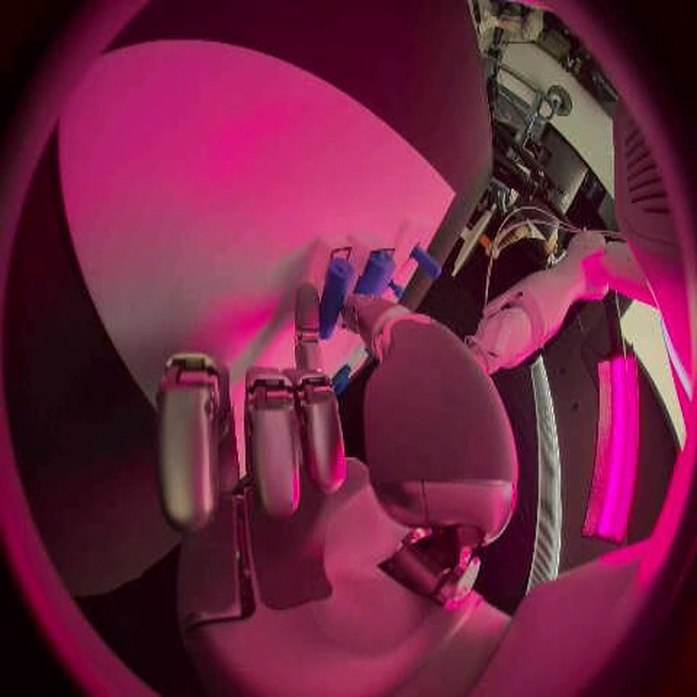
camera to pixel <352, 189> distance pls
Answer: 10.5 cm
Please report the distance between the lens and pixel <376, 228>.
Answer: 15.2 cm
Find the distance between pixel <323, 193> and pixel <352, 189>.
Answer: 2.4 cm
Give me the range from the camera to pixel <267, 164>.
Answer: 6.2 cm
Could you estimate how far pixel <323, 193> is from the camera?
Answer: 9.3 cm
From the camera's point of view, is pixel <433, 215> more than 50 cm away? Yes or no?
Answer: no
